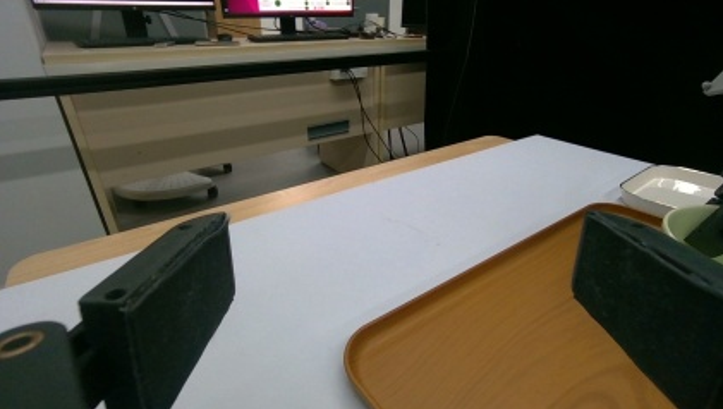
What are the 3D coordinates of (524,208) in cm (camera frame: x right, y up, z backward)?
(19.5, -0.5, -44.3)

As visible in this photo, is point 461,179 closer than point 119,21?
Yes

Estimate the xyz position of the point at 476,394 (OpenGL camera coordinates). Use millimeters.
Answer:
(69, -114, -223)

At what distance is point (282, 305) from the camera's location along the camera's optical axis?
299 millimetres

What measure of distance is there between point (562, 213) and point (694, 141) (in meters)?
0.79

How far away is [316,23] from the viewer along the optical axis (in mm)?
1833

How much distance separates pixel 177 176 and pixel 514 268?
1.83 m

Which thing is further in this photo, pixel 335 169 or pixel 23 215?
pixel 335 169

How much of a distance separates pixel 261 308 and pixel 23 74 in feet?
3.81

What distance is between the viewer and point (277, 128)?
1485mm

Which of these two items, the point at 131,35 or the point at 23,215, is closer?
the point at 23,215

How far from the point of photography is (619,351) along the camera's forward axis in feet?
0.82

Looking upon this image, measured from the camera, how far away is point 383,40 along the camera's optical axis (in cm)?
152.1

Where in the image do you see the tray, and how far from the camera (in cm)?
[479, 342], 25.9 cm

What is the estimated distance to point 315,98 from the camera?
1.51 m

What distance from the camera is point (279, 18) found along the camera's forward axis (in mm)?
1647

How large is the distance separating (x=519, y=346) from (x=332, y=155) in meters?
1.95

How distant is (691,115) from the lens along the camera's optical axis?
0.91m
